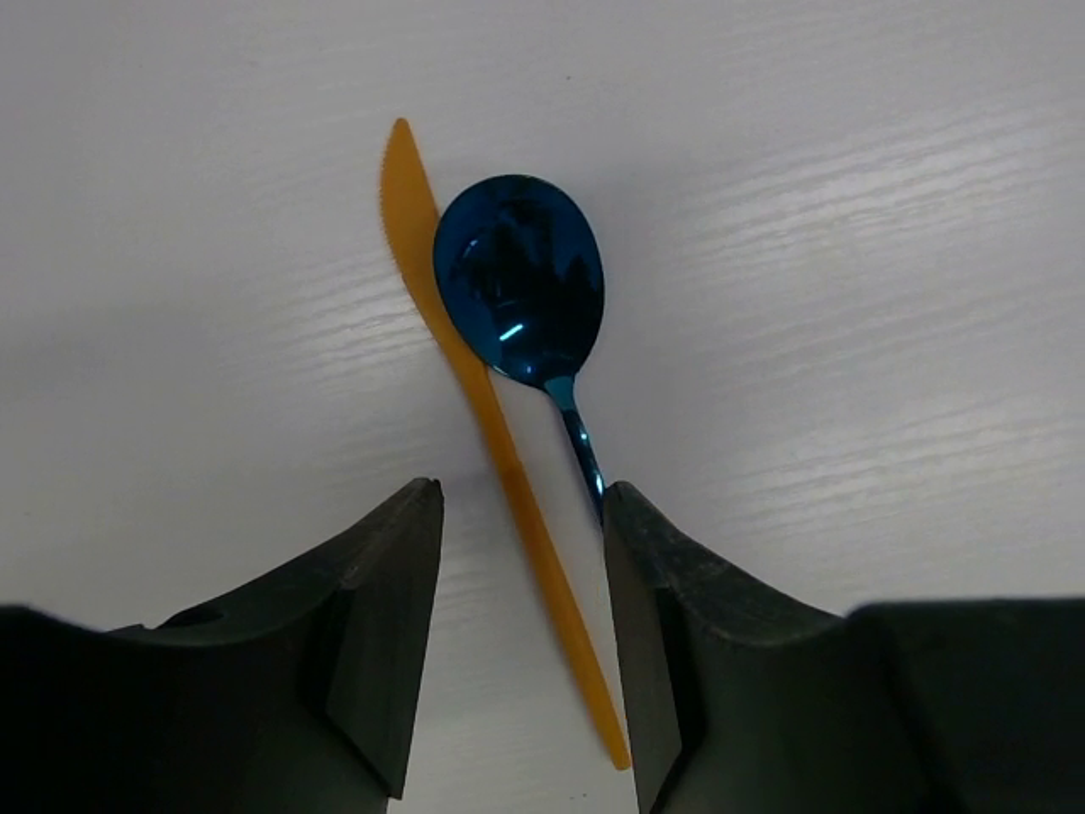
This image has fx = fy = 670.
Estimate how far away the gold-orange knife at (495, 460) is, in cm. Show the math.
Real span ~ 15.5 cm
Endpoints: (385, 147), (573, 679)
Span in the image = sqrt((573 - 385)**2 + (679 - 147)**2) = 564 px
Distance = focal length * real span / span in the image = 670 * 15.5 / 564 = 18.4 cm
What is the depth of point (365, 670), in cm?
9.0
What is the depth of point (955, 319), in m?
0.175
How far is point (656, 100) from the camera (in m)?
0.164
